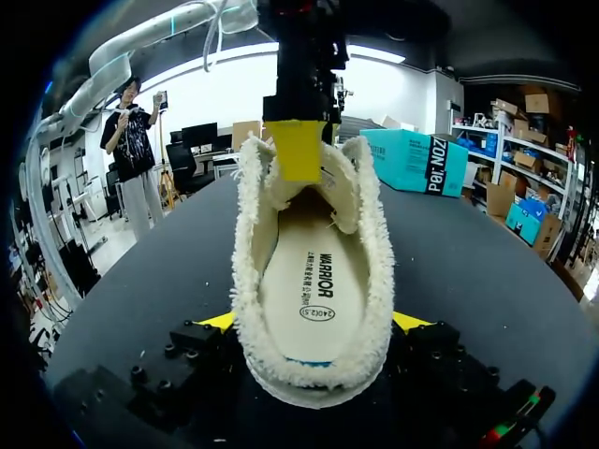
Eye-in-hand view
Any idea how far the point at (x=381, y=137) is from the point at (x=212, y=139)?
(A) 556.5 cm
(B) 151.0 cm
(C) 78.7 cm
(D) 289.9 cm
D
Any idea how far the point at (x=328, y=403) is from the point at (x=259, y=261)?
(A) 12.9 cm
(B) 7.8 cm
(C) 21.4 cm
B
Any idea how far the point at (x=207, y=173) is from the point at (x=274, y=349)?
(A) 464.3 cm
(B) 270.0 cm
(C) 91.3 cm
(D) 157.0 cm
B
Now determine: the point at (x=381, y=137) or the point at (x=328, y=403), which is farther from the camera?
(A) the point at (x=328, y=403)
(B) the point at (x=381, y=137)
B
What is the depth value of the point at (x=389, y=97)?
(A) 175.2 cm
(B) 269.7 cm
B
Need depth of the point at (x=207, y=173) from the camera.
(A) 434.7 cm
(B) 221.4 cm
B
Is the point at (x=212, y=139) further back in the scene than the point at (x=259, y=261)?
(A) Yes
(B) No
A
